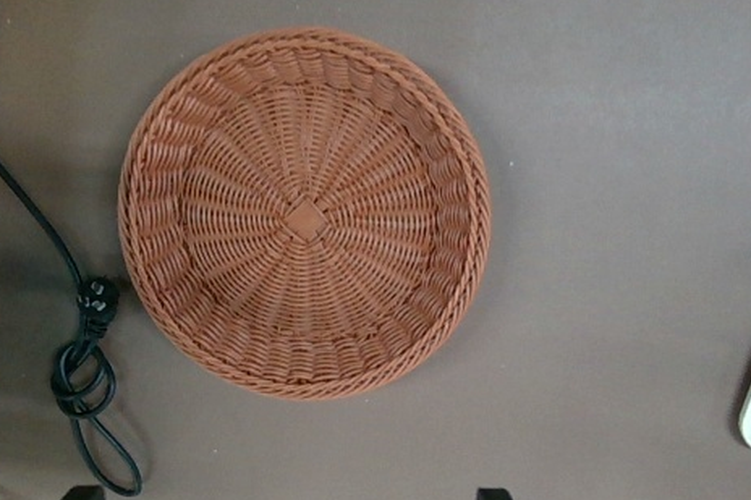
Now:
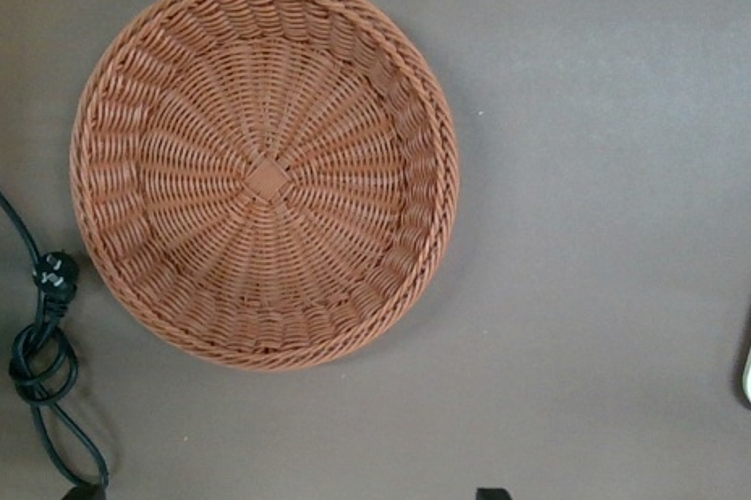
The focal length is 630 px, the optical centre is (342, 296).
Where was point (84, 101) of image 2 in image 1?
[135, 143]
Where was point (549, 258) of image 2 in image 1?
[567, 300]
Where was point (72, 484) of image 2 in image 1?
[106, 488]
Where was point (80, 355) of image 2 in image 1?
[117, 371]
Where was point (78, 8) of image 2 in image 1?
[126, 45]
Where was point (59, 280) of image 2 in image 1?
[101, 306]
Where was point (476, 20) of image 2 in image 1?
[512, 75]
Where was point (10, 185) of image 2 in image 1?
[54, 210]
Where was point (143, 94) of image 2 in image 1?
[188, 134]
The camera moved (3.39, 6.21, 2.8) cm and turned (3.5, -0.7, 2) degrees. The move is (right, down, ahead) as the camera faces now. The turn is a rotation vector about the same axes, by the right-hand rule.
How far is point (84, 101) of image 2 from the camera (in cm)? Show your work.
In image 1: (135, 143)
Lens distortion: small
With the camera's turn undone = (135, 143) rotated by (-3.5, 0.7, -2) degrees = (142, 191)
Parallax in y = 191 − 101 = 90 px
Pixels from centre = 191 − 296 = -105 px
Depth = (focal length × move down − pixels from centre × move ahead) / parallax = (630 × 6.21 − (-105) × 2.8) / 90 = (3912.3 − (-294)) / 90 = 4206.3 / 90 = 46.7 cm
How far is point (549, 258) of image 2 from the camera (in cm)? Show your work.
In image 1: (567, 300)
Lens distortion: small
With the camera's turn undone = (567, 300) rotated by (-3.5, 0.7, -2) degrees = (577, 331)
Parallax in y = 331 − 258 = 73 px
Pixels from centre = 331 − 296 = 35 px
Depth = (focal length × move down − pixels from centre × move ahead) / parallax = (630 × 6.21 − 35 × 2.8) / 73 = (3912.3 − 98) / 73 = 3814.3 / 73 = 52.3 cm
